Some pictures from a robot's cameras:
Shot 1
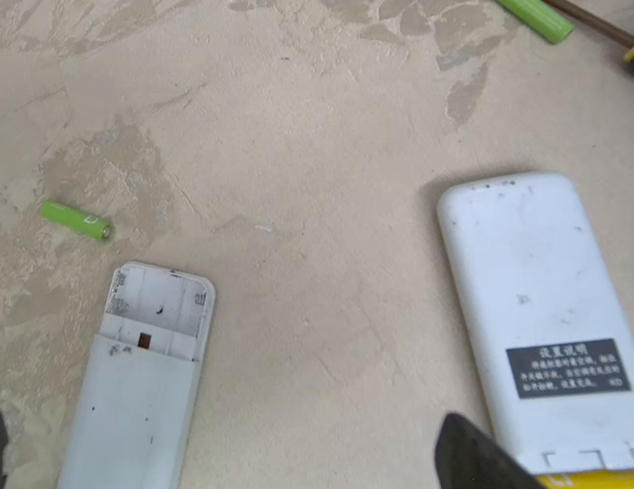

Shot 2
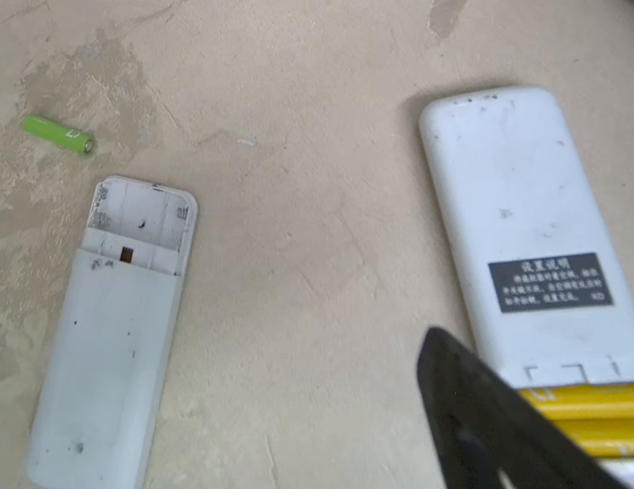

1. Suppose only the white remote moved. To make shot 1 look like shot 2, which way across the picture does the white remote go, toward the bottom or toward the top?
toward the top
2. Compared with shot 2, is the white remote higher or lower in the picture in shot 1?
lower
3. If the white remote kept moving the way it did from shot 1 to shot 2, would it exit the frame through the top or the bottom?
the top
